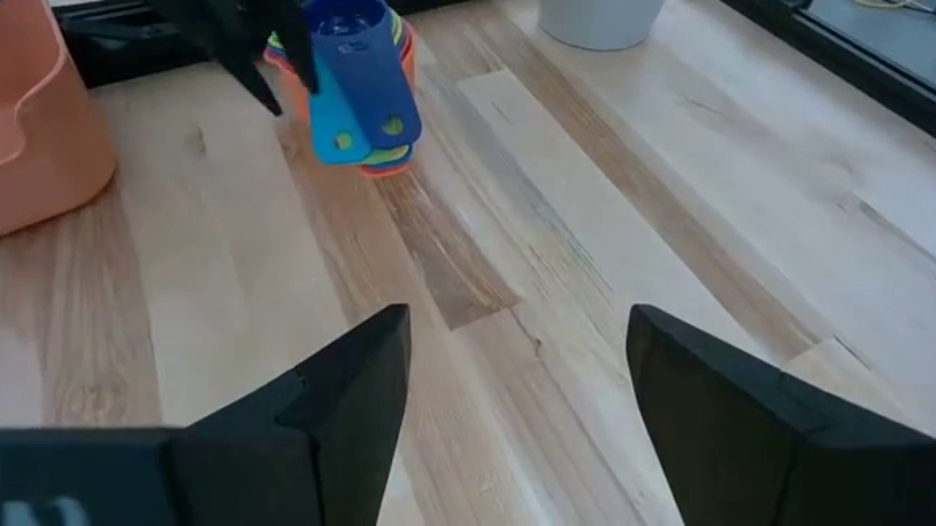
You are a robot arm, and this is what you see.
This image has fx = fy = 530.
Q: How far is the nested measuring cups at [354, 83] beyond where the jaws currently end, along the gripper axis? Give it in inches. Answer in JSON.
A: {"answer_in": 6.6}
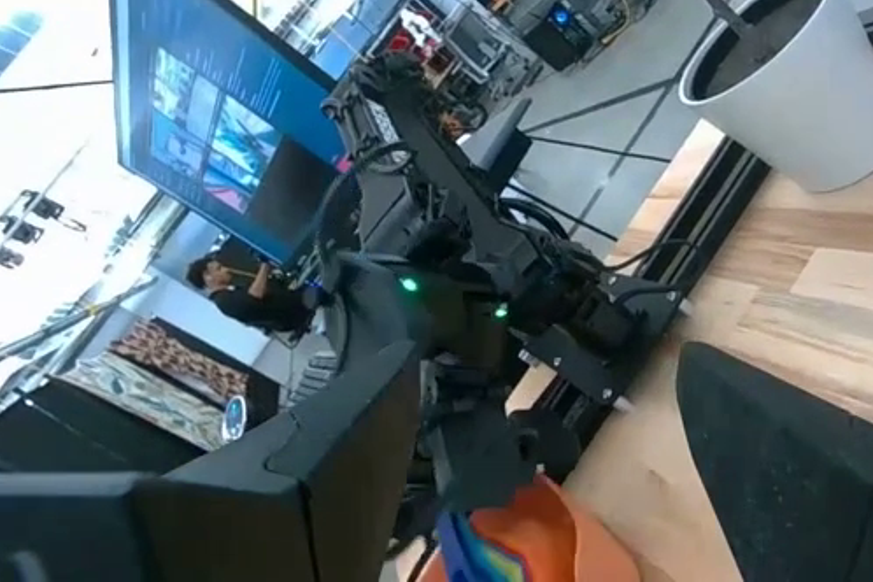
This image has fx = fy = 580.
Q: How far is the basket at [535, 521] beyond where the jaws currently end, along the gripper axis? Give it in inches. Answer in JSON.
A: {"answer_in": 9.4}
